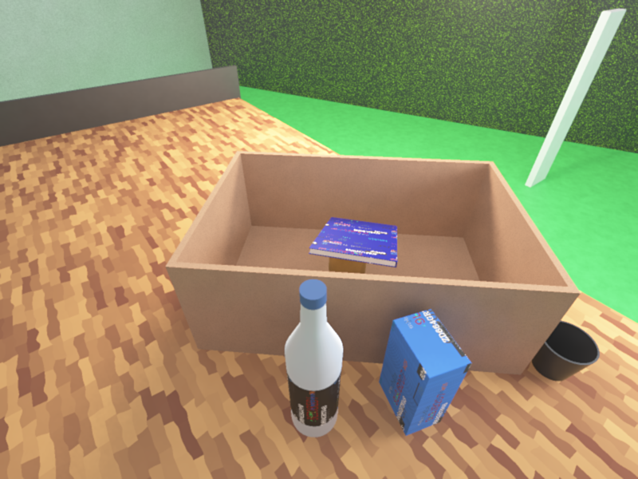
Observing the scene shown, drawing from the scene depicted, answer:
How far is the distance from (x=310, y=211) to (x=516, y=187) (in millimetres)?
2101

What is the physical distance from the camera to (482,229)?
794 millimetres

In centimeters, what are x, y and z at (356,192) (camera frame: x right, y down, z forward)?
(9.5, -11.7, 85.3)

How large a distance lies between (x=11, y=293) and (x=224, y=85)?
1356 mm

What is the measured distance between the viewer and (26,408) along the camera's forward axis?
56.7 centimetres

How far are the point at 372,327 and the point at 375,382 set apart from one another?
114 mm

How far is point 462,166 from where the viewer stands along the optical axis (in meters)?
0.784

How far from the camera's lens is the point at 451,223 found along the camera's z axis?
0.888 metres

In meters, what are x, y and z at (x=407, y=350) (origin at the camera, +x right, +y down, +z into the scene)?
(0.121, 0.153, 0.467)

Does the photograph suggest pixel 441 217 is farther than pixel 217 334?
Yes

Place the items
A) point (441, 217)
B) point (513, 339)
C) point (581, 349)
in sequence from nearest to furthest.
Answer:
1. point (513, 339)
2. point (581, 349)
3. point (441, 217)

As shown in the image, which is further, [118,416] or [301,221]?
[301,221]

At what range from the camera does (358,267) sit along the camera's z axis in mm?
762

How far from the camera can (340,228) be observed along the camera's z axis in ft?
2.283

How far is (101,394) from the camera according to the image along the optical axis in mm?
585

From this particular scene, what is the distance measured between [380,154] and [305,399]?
2582 mm

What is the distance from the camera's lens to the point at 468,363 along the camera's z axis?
1.436 feet

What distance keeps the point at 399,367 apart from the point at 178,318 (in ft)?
1.520

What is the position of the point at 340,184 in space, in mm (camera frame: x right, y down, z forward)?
(52, -137, 841)

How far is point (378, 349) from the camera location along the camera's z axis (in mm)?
603

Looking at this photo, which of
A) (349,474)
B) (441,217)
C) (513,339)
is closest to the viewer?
(349,474)

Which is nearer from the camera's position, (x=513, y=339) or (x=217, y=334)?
(x=513, y=339)

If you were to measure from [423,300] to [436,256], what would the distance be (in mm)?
371
